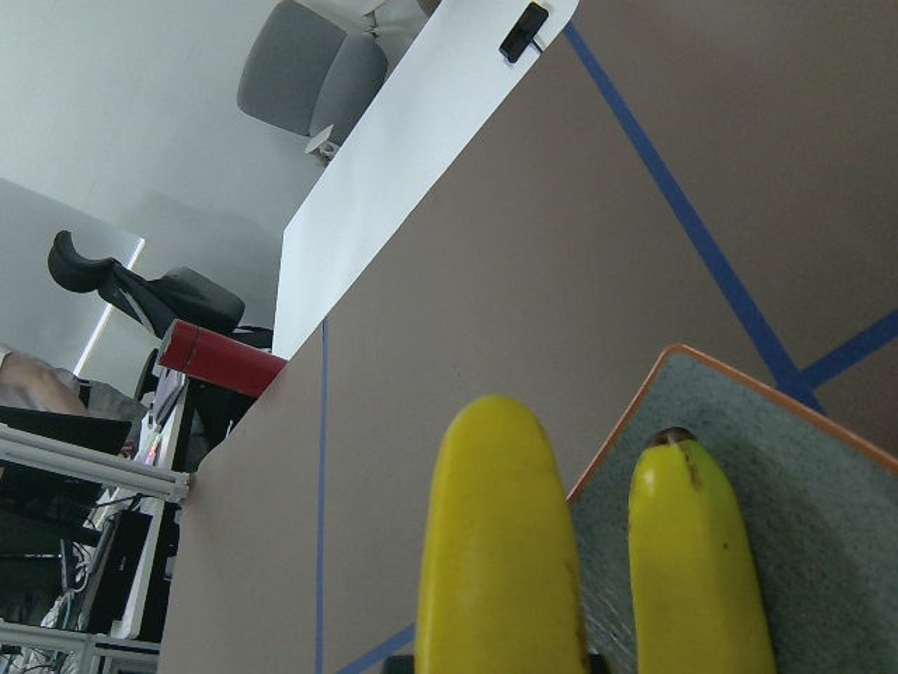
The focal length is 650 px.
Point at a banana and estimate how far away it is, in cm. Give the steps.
Position in the image: (693, 579)
Endpoints: (630, 559), (749, 548)
Size in the image = √((749 − 630)² + (559 − 548)²) = 120 px
Real size ≈ 3.7 cm
Distance from the camera = focal length × real size / size in the image = 650 × 3.7 / 120 = 20.0 cm
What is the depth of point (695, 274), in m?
0.34
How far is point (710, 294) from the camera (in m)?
0.33
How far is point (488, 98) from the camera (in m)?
0.87
